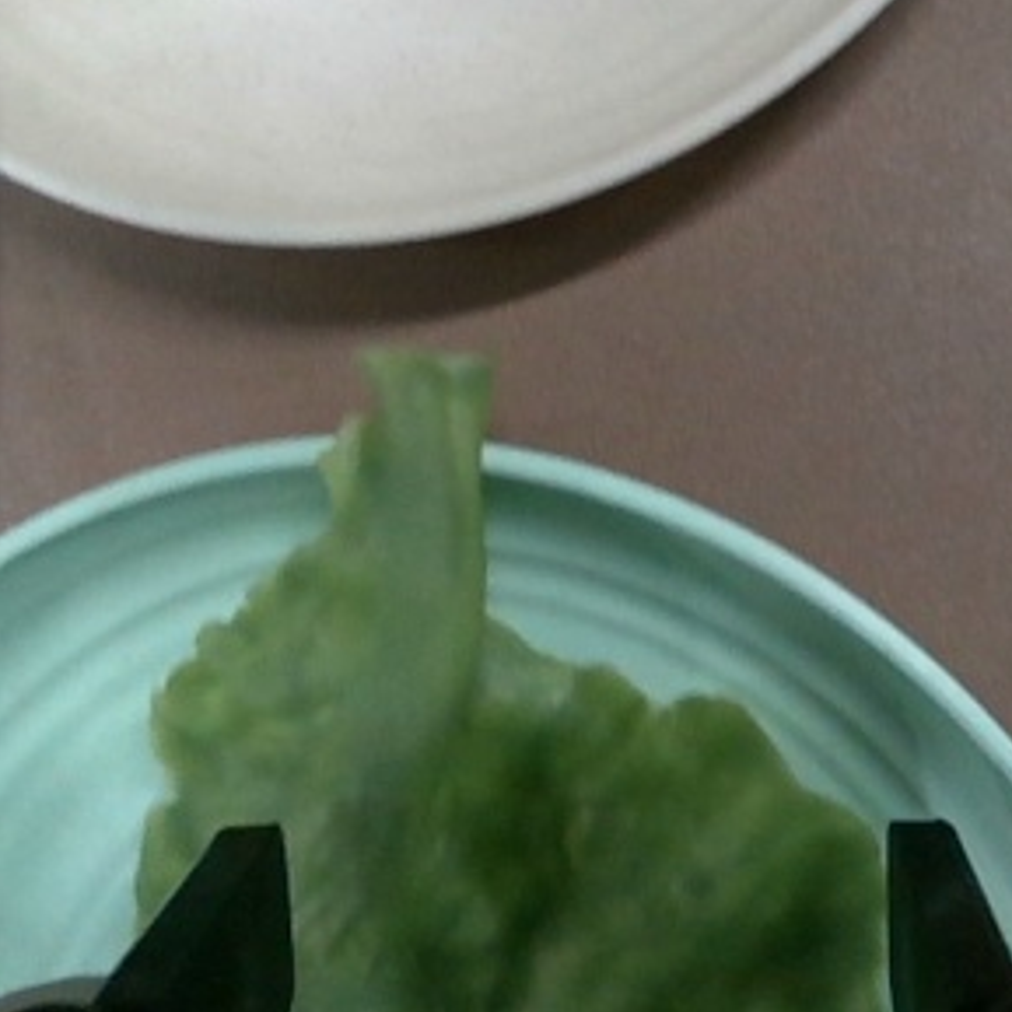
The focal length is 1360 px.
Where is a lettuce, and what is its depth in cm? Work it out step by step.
Position in the image: (593, 936)
Edge pixels: (173, 780), (796, 780)
Size in the image = 796 - 173 = 623 px
Actual size ~ 7.5 cm
Distance from the camera = focal length * actual size / size in the image = 1360 * 7.5 / 623 = 16.4 cm
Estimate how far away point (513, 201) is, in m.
0.161
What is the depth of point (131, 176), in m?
0.171
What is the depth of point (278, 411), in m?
0.188
